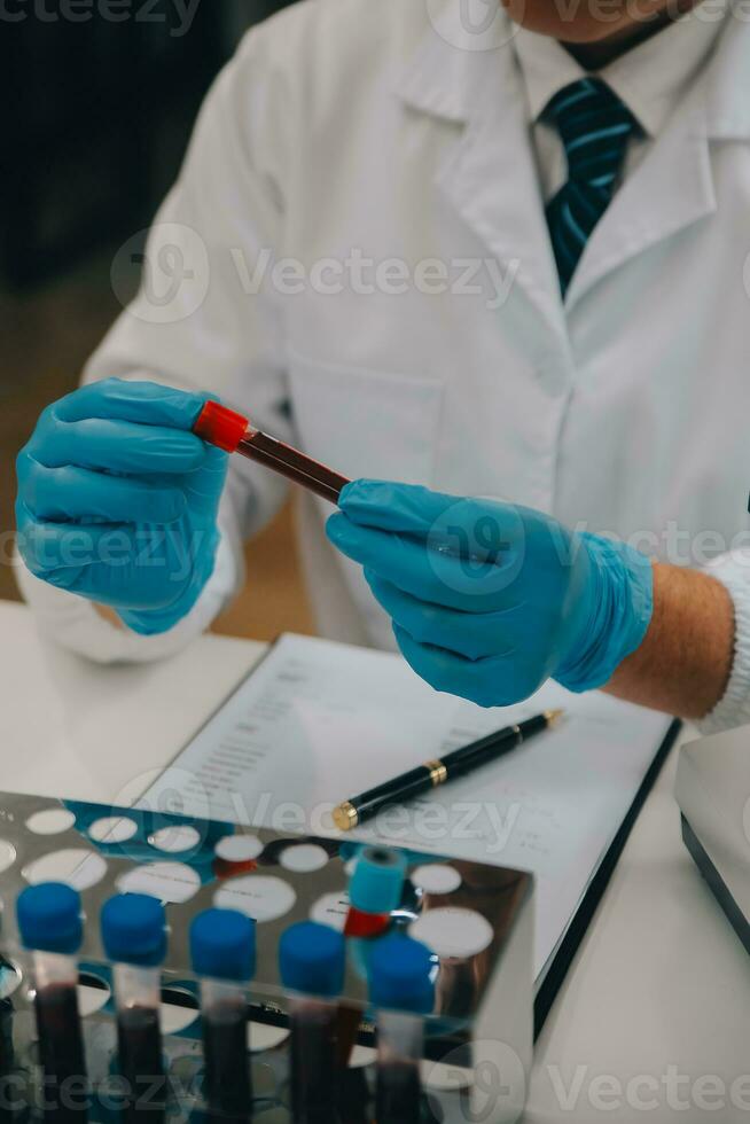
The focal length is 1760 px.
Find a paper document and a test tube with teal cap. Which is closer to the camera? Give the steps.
Paper document: pixel (404, 727), depth ≈ 93.1 cm
Test tube with teal cap: pixel (374, 890), depth ≈ 66.5 cm
Depths: 66.5 < 93.1
Closer to the camera: test tube with teal cap
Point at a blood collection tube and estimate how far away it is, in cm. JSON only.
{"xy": [266, 450], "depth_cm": 82.0}
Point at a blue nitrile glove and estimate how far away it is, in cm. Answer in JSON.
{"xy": [494, 591], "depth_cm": 82.9}
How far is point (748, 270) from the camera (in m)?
1.036
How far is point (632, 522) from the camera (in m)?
1.101
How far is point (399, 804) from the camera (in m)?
0.863
